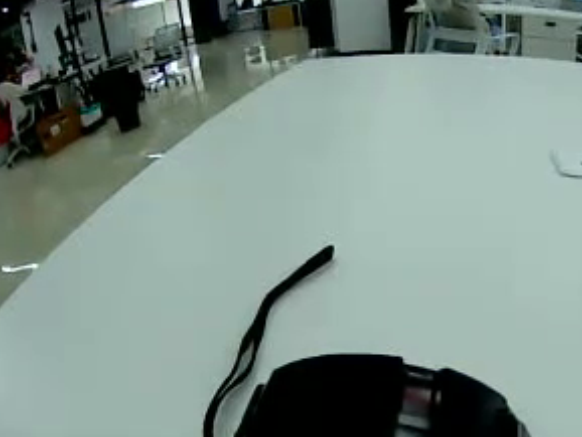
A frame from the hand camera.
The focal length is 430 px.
**Question:** Tell me which of pixel 435,11 and pixel 373,178 is more distant from the lens.
**Answer:** I'd go with pixel 435,11.

**Question:** Camera-to-pixel 566,35 range, in cm?
**Answer:** Depth: 231 centimetres.

**Question:** what is distance of pixel 554,15 to the camera
Report lengths in cm.
**Answer:** The depth is 230 centimetres.

**Question:** Which is closest to the camera between pixel 444,45 and pixel 339,182?
**Answer:** Pixel 339,182 is closest.

